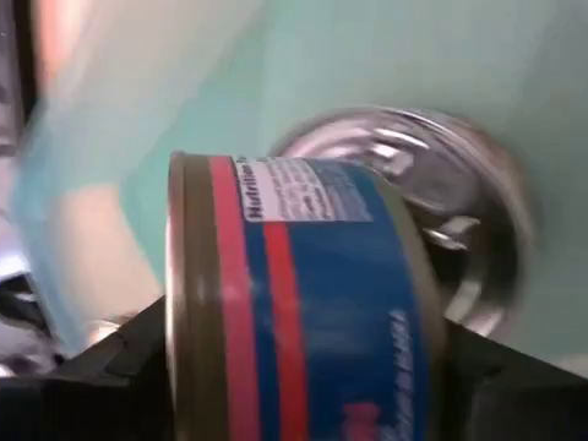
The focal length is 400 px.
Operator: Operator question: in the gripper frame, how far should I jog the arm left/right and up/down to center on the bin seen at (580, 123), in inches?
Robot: Go 3.3 inches to the right and 1.8 inches up.
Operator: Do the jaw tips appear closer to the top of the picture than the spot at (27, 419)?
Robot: Yes.
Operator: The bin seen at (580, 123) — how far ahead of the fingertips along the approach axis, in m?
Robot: 0.015 meters more.
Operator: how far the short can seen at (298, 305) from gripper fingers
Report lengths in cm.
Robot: About 4.6 centimeters straight-line.
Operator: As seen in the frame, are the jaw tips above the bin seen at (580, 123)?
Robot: No.
